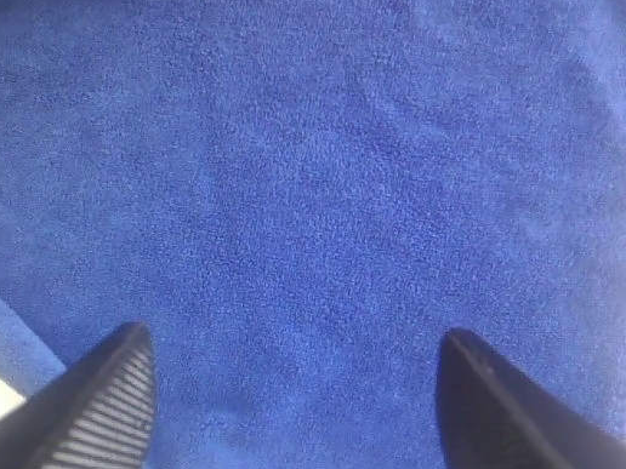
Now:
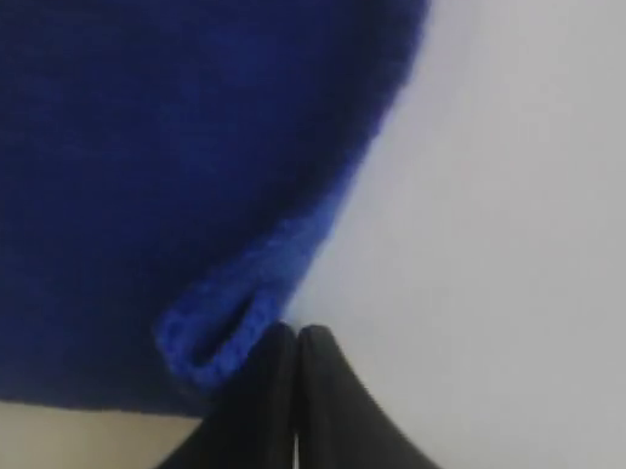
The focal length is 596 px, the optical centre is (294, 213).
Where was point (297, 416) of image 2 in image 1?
on the gripper
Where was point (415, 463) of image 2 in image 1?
on the gripper
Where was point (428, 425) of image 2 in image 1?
out of view
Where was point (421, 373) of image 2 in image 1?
out of view
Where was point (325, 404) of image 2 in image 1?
on the gripper
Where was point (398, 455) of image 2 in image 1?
on the gripper
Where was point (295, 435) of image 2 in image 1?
on the gripper
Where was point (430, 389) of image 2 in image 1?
out of view
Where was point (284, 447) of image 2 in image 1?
on the gripper
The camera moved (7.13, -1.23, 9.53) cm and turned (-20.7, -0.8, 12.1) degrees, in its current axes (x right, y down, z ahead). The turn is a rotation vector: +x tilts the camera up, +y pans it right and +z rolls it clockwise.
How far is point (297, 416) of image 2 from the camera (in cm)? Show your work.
Same point in image 1: it moves with the camera, so can't triangulate
Estimated depth ~ 9.8 cm
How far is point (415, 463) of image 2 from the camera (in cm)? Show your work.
Same point in image 1: it moves with the camera, so can't triangulate
Estimated depth ~ 7.2 cm
